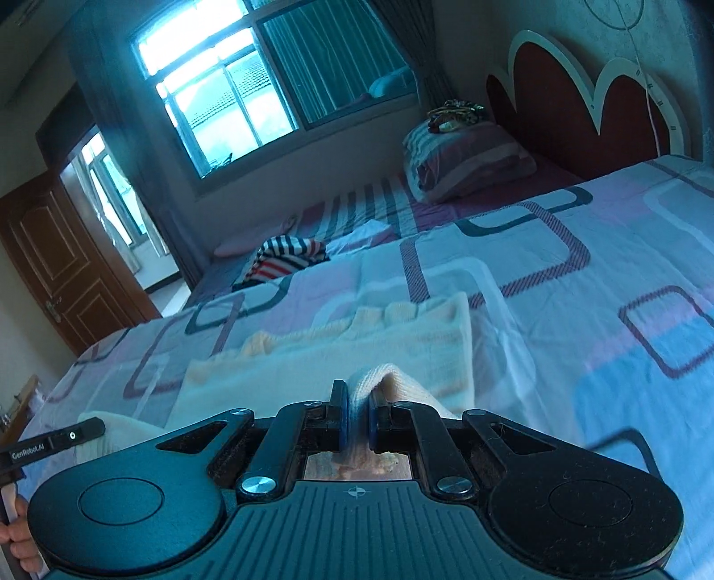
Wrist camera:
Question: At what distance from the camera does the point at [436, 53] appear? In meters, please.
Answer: 1.43 m.

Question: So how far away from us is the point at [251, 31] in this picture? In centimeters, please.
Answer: 147 cm.

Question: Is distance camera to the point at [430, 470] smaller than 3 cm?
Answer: No.

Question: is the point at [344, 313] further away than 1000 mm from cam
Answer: No.

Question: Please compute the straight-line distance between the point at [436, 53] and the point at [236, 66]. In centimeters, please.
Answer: 127 cm.

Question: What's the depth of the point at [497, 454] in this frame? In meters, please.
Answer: 0.06 m.

